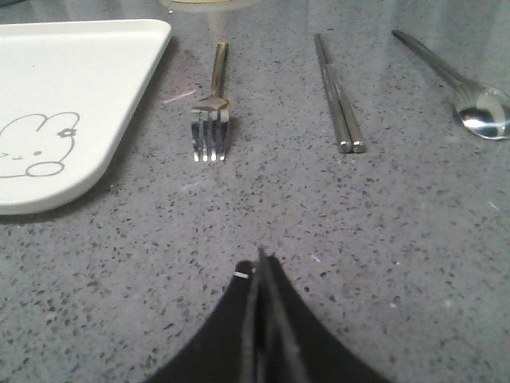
What is the Euclidean distance from the gripper fingertips to the silver fork? (in centimetres)
13.3
distance left right from fingers to the tray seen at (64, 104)? (in centimetres) Count right as positive.
-13.7
To get the tool pointing straight at the spoon, which way do I go and by how much? (in centimetres) Use signs: + is right and up.
[13.3, 3.4]
